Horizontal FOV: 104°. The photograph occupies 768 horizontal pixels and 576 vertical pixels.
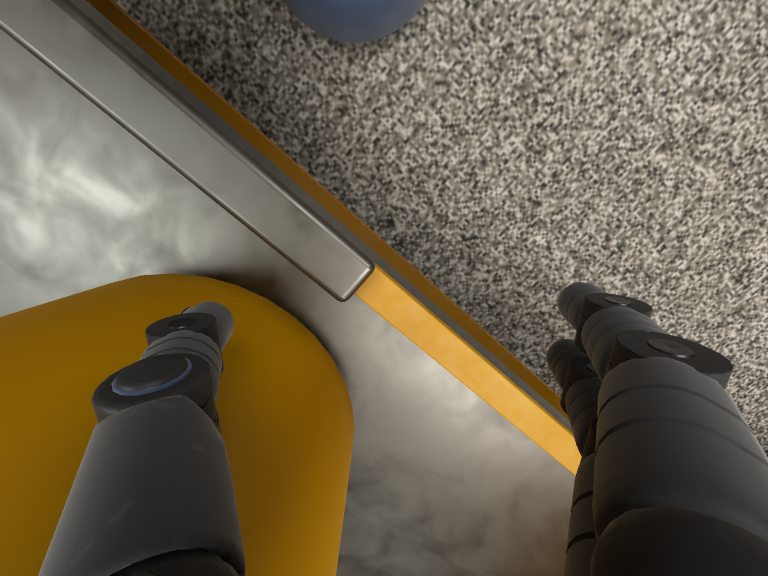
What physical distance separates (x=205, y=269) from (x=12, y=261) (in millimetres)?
192

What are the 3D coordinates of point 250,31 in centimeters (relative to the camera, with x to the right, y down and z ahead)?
(-42.5, -81.8, 96.7)

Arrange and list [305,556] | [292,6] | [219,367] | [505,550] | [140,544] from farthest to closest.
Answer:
[292,6], [505,550], [305,556], [219,367], [140,544]

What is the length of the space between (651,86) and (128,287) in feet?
4.879

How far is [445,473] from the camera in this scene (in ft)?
1.234

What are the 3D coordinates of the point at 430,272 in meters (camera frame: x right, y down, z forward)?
(0.182, -0.061, 1.187)

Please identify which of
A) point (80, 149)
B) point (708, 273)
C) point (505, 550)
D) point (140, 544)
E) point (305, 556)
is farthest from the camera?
point (708, 273)

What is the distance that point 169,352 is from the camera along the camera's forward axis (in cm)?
9.9

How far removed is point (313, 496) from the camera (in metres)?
0.189

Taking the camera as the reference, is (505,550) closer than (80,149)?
No

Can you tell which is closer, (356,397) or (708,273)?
(356,397)

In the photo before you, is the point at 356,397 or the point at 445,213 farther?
the point at 445,213

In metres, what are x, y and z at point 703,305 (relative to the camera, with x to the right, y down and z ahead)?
(1.284, 0.070, 1.219)

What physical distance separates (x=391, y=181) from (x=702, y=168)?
1102 mm

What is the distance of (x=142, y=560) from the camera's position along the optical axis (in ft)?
0.149

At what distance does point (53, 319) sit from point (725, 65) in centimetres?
170.4

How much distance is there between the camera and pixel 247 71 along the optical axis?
99.8 cm

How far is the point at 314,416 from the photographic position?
22.9 cm

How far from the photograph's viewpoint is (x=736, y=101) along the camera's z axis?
1.016m

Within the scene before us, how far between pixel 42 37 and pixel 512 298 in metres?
1.273

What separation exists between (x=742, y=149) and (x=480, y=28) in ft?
3.303

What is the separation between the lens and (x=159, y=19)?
95.9 cm

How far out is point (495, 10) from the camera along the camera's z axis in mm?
948
